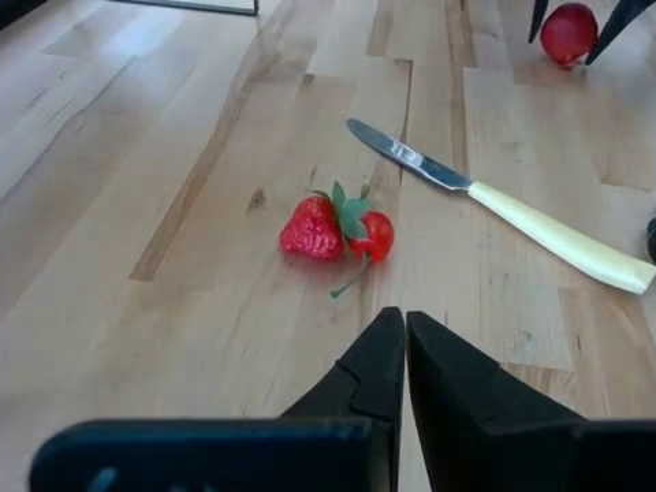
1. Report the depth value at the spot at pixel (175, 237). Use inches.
The depth is 9.7 in.
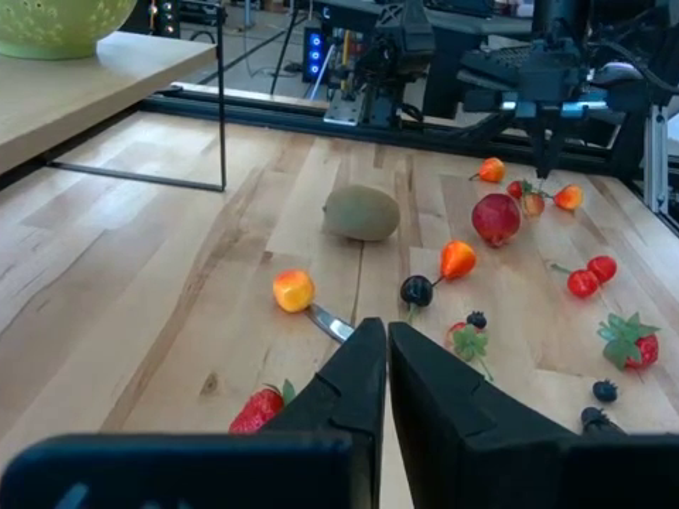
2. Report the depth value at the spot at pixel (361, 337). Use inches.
The depth is 3.7 in.
